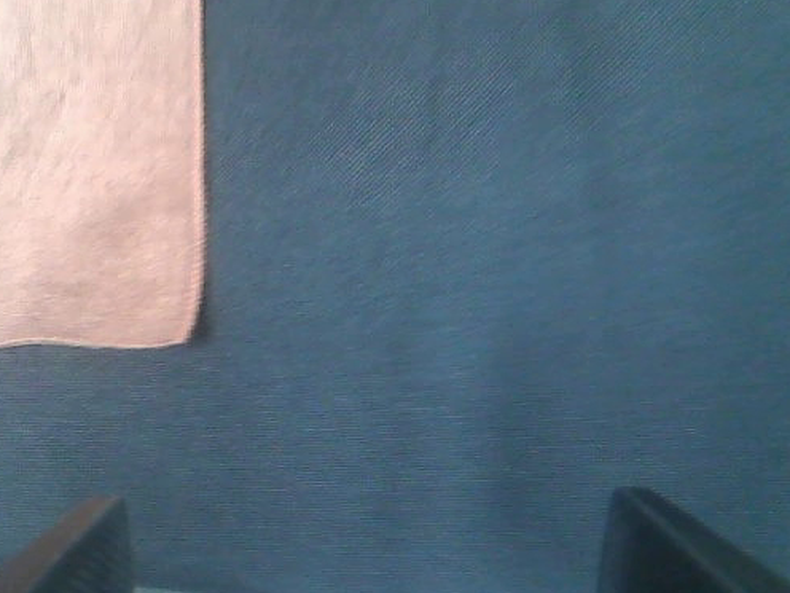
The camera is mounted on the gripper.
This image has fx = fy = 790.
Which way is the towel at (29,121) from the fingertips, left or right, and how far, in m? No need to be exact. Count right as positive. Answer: -0.14
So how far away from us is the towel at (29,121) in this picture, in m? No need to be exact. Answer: 0.35
